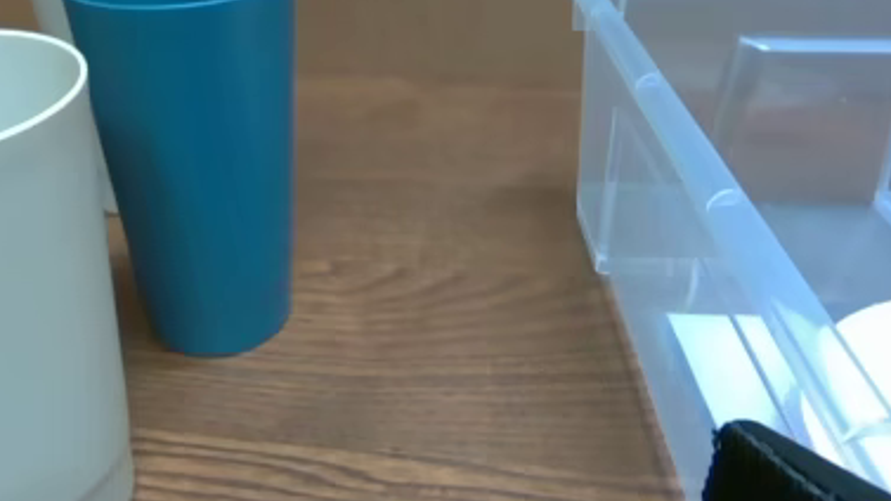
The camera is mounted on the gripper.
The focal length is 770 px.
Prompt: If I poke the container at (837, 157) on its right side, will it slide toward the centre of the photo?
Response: yes

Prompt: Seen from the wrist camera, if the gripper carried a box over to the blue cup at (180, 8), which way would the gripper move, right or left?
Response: left

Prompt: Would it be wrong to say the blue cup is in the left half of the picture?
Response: no

